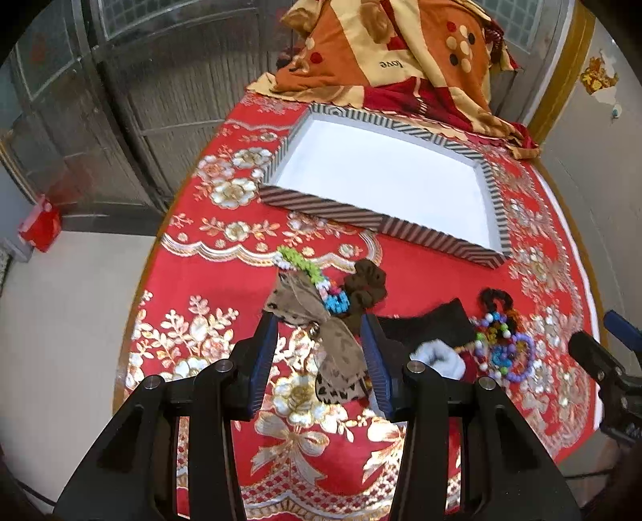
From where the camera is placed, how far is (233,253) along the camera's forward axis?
267 mm

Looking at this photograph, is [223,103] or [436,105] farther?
[223,103]

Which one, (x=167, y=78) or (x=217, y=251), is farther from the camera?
(x=167, y=78)

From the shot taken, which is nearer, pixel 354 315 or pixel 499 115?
pixel 354 315

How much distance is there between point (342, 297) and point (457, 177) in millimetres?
309

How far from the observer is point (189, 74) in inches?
23.14

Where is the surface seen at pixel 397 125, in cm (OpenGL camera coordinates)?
(13.9, 23.9, -36.7)

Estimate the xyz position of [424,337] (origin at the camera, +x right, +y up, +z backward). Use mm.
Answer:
(98, -69, -205)

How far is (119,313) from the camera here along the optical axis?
1017 millimetres

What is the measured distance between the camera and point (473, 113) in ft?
1.421

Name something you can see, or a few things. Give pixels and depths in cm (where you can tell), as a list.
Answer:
- brown leopard bow [317, 317]: 21.4 cm
- red box [38, 227]
- brown scrunchie [367, 283]: 22.5 cm

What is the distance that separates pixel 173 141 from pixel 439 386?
118.0 centimetres

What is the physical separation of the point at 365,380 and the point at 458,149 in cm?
40.7

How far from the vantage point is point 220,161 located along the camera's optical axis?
333 mm

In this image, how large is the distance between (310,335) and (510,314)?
247mm

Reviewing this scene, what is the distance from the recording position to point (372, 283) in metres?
0.224

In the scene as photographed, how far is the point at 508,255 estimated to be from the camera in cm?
25.2

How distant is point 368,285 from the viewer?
0.738 feet
